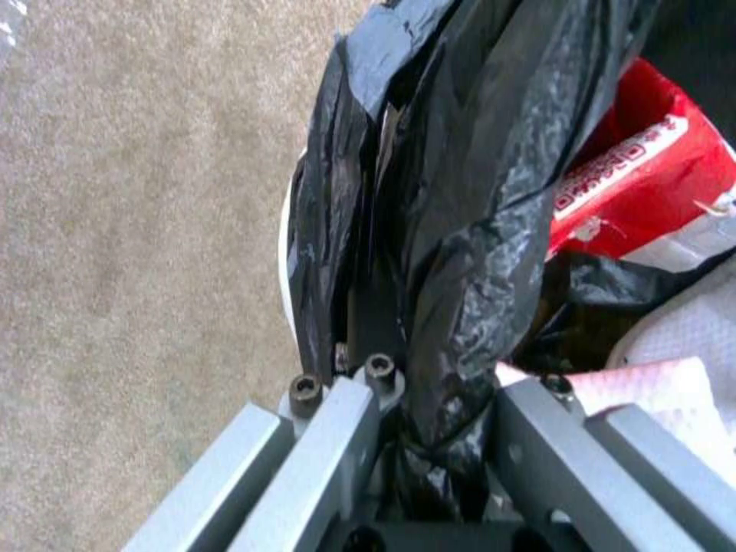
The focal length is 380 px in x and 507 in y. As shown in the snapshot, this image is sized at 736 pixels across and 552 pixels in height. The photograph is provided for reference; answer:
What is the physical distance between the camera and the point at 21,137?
33.7cm

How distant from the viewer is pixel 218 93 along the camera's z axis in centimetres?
42.7

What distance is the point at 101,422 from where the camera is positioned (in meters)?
0.355

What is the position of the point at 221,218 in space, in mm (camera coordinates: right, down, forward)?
(-162, -47, 419)

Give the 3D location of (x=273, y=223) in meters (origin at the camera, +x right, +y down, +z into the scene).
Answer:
(-0.111, -0.046, 0.447)

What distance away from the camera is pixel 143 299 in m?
0.379

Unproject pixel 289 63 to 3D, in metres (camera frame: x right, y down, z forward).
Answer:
(-0.098, -0.202, 0.475)

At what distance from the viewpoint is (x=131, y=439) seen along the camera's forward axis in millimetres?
365

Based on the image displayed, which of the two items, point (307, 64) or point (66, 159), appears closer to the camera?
point (66, 159)

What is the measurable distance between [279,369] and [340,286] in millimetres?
351

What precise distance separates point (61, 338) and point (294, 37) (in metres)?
0.360

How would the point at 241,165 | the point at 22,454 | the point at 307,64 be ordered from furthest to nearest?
1. the point at 307,64
2. the point at 241,165
3. the point at 22,454

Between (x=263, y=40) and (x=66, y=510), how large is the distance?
42.2 centimetres

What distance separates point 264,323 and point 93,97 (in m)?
0.239

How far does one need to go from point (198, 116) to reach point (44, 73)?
5.23 inches

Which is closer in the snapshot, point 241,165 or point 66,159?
point 66,159

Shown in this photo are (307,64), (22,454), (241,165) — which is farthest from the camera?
(307,64)

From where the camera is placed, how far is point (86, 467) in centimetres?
34.6

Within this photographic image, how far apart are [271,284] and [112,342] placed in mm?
162

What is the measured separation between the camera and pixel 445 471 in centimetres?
8.6

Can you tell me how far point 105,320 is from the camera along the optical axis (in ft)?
1.189

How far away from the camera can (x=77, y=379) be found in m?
0.349

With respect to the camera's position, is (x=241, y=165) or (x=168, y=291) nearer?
(x=168, y=291)
